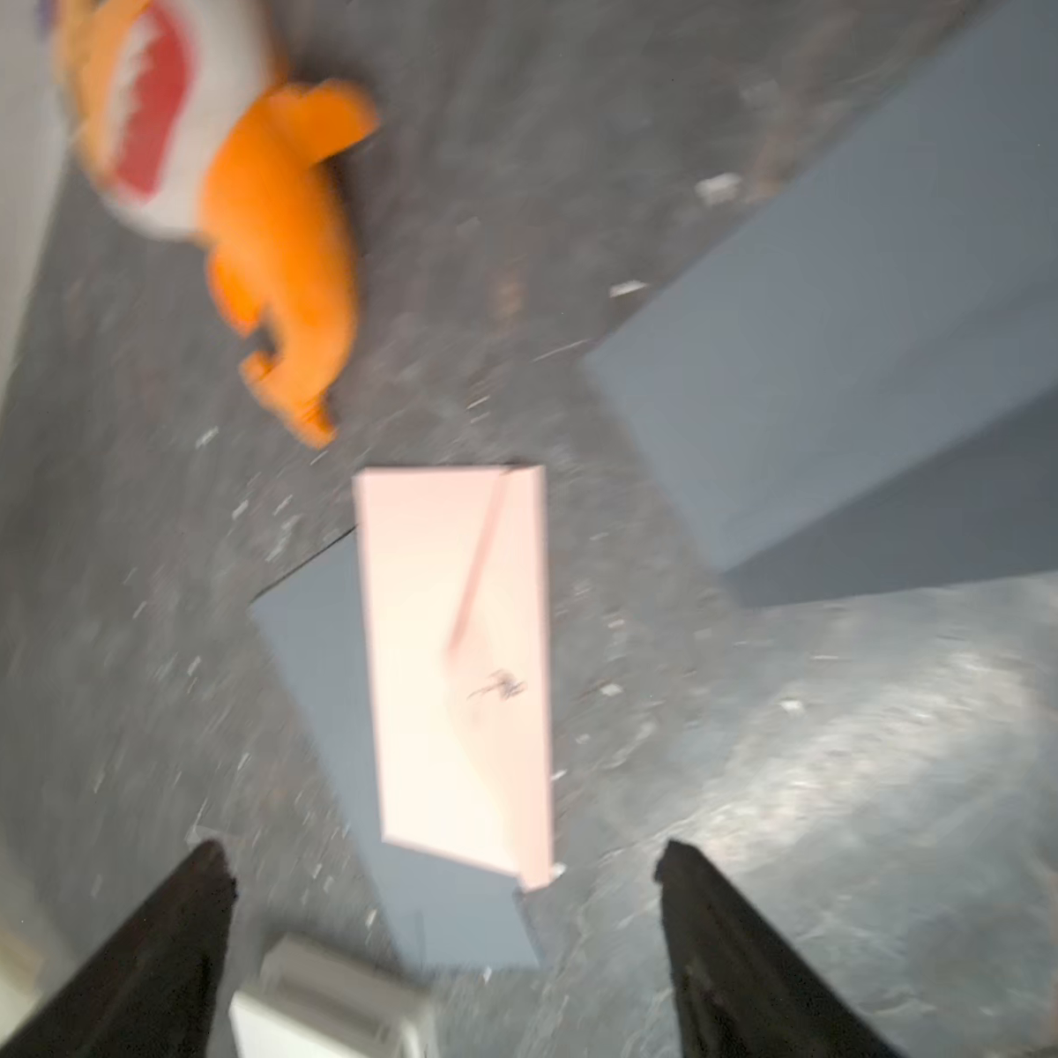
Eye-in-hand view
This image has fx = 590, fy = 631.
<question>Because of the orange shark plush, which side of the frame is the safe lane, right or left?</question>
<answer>right</answer>
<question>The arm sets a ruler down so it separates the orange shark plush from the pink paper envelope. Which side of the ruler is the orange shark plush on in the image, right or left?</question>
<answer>left</answer>
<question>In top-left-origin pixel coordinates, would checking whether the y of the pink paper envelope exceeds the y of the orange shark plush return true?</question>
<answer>yes</answer>
